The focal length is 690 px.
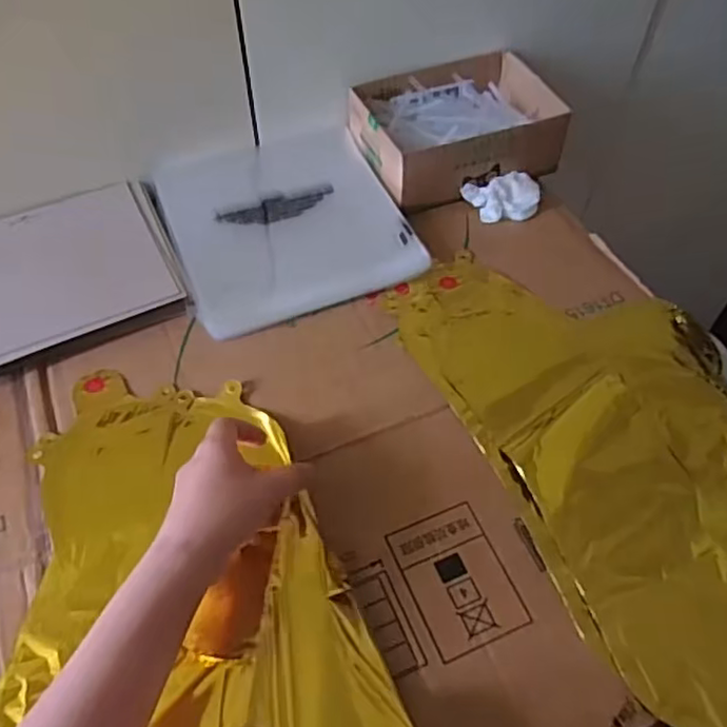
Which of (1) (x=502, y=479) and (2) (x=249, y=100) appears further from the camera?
(2) (x=249, y=100)

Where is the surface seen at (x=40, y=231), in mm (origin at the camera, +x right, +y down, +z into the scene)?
(-296, -121, 628)

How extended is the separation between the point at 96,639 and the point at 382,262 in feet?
1.257

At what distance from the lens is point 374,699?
0.402 metres

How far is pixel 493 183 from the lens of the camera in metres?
0.665

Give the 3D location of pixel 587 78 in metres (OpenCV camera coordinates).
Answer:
(0.275, -0.350, 0.843)

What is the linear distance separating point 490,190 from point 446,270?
10.7 cm

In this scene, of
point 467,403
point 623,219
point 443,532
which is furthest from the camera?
point 623,219

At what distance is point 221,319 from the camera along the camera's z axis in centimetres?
57.8

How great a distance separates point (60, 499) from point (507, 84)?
1.935 ft

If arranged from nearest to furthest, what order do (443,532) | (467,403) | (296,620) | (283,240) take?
(296,620) → (443,532) → (467,403) → (283,240)

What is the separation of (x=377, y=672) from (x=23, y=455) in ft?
0.984

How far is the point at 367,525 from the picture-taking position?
473 mm

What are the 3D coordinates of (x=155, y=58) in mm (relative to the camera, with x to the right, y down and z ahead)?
(-193, -283, 636)

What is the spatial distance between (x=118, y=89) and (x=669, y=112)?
122.5cm

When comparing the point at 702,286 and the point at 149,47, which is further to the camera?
the point at 702,286

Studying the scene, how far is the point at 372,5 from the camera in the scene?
0.671 meters

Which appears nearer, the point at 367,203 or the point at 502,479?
the point at 502,479

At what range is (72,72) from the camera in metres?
0.614

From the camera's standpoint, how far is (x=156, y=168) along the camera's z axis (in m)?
0.675

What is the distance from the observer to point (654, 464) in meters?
0.496

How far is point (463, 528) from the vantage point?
47.9 centimetres

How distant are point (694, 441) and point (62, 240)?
558mm
